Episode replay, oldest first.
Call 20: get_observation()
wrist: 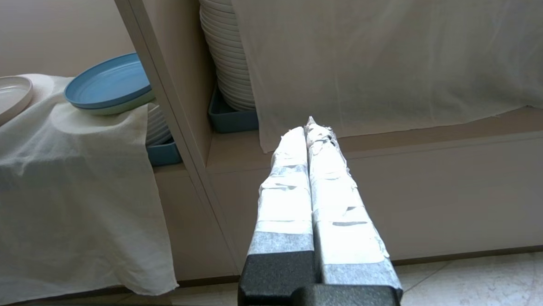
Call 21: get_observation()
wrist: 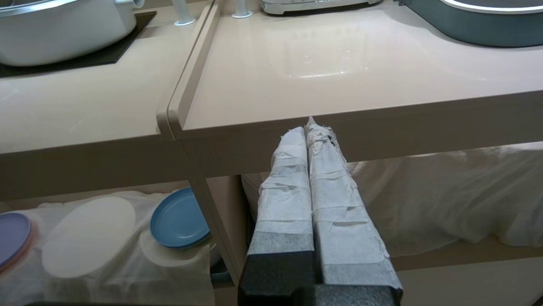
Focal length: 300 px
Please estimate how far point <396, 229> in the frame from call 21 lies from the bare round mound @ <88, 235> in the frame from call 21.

They're about 0.804 meters apart.

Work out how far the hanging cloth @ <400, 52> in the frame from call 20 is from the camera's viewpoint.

Maybe 0.444 meters.

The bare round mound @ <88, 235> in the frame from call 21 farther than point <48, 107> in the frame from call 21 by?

The bare round mound @ <88, 235> in the frame from call 21 is 0.314 meters farther back.

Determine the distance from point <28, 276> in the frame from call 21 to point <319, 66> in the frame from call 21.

Estimated: 0.880 meters.

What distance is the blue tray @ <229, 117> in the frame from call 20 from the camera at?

About 0.518 meters from the camera.

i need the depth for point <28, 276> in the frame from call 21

It's about 0.780 meters away.

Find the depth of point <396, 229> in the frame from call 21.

Approximately 0.708 meters.

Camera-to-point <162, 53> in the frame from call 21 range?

Maybe 0.628 meters.

